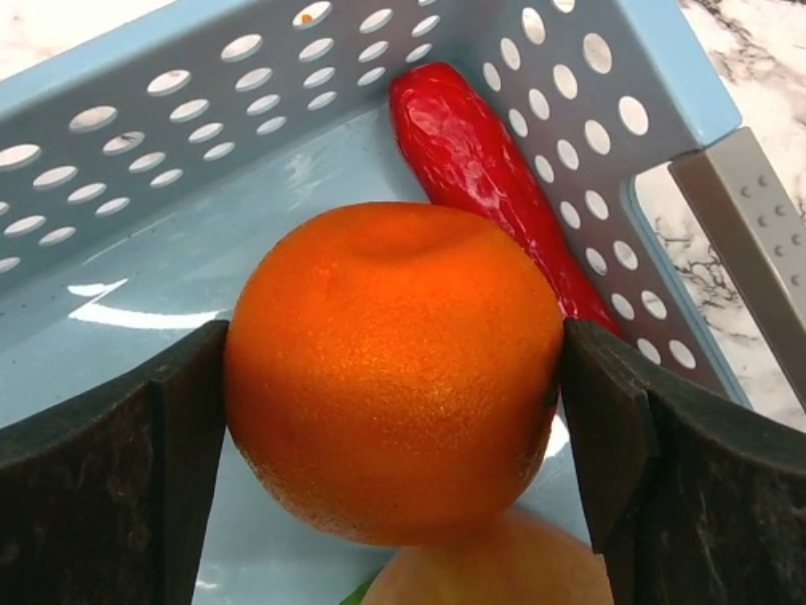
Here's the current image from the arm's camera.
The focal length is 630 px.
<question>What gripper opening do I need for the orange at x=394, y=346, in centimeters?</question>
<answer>Maybe 6.5 cm.</answer>
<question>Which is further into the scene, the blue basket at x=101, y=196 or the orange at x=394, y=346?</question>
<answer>The blue basket is deeper.</answer>
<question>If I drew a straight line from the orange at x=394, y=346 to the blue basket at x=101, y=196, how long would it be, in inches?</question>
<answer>I get 3.6 in.</answer>
